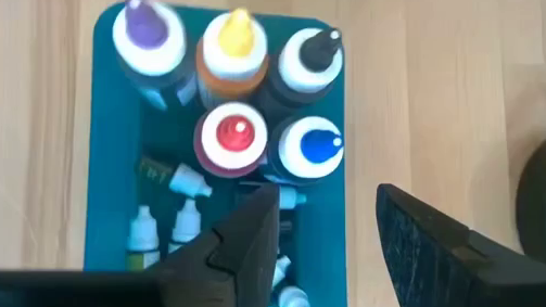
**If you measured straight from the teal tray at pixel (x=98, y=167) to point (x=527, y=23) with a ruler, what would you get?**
14.4in.

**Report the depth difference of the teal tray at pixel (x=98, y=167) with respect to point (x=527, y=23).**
-2.6in.

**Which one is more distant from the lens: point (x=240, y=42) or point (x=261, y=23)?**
Point (x=261, y=23).

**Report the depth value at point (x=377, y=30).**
10.5in.

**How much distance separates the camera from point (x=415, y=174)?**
10.4in.

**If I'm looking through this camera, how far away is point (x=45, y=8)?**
9.1in.

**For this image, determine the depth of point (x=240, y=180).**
9.0in.

